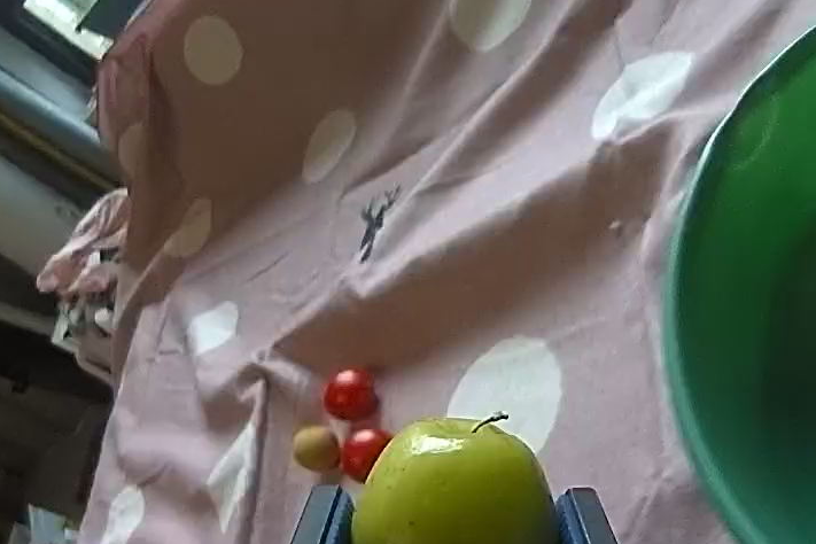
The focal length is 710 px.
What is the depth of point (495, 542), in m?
0.104
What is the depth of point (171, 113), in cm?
66.9
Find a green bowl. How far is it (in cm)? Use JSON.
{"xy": [689, 274], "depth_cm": 18.5}
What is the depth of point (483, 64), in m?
0.456
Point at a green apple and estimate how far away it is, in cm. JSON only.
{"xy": [448, 475], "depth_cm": 10.7}
